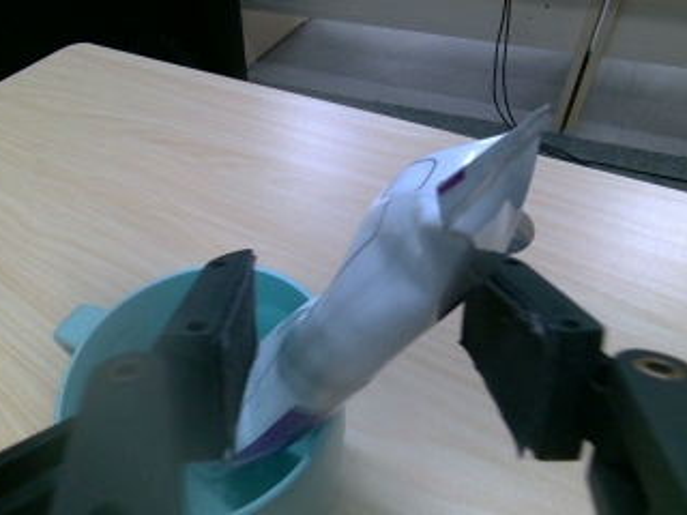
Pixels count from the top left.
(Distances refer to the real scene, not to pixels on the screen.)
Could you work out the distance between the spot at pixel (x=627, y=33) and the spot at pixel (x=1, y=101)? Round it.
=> They're about 134 cm apart.
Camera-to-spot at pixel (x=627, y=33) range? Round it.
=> Roughly 119 cm.
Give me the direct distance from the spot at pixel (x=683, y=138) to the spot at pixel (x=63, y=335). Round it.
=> 165 cm or so.
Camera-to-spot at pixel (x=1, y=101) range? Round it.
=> It's 47 cm away.
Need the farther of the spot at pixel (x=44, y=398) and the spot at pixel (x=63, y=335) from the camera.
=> That's the spot at pixel (x=44, y=398).
